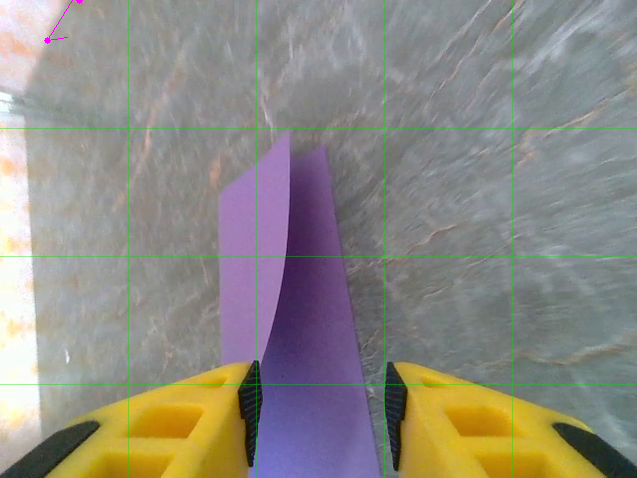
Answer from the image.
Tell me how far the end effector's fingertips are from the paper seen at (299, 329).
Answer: About 11.1 cm
